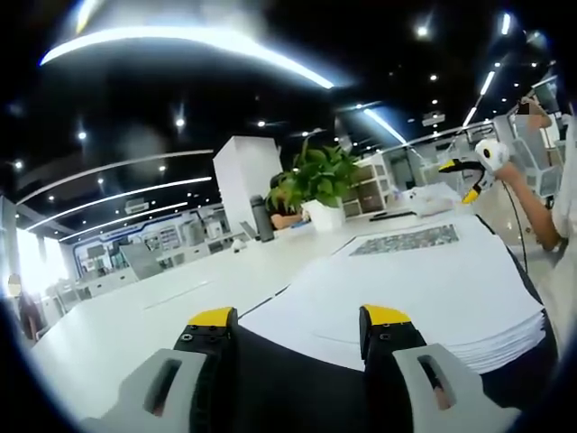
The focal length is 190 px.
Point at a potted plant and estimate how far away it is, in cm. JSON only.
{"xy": [319, 179], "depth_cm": 64.4}
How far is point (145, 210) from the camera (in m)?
4.698
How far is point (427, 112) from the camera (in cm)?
399.3
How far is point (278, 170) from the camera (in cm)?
392.1
